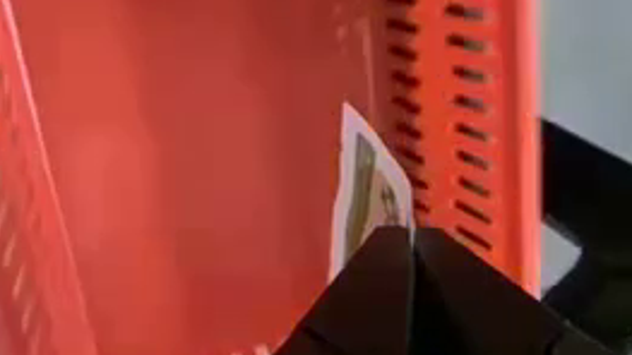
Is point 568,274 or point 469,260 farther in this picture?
point 568,274

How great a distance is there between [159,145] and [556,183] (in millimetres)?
135

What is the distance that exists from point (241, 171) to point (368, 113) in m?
0.037

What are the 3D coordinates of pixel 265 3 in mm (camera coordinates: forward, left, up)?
(190, 12, 43)

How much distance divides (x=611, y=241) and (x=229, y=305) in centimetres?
11.4

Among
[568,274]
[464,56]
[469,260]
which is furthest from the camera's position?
[568,274]

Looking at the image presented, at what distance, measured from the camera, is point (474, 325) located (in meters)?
0.076

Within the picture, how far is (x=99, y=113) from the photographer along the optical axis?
0.188 meters

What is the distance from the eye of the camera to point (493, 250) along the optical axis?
0.183 metres

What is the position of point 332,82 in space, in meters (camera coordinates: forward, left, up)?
(0.203, -0.005, 0.025)

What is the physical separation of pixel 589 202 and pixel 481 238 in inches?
2.98

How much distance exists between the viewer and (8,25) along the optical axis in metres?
0.171

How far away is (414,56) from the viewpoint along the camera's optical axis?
18.9 centimetres

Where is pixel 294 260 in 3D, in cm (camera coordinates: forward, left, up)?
(22.1, 0.6, -2.3)

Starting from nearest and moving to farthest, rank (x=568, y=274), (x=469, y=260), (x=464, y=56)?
(x=469, y=260)
(x=464, y=56)
(x=568, y=274)

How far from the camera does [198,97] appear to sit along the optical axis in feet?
0.637

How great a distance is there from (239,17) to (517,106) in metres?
0.071

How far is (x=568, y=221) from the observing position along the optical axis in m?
0.247

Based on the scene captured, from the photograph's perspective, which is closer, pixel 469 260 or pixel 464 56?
pixel 469 260

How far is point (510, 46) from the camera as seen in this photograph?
6.22 inches

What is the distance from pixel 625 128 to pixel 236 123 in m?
1.255

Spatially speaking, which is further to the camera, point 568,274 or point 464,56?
point 568,274

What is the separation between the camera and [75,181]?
19.2 centimetres
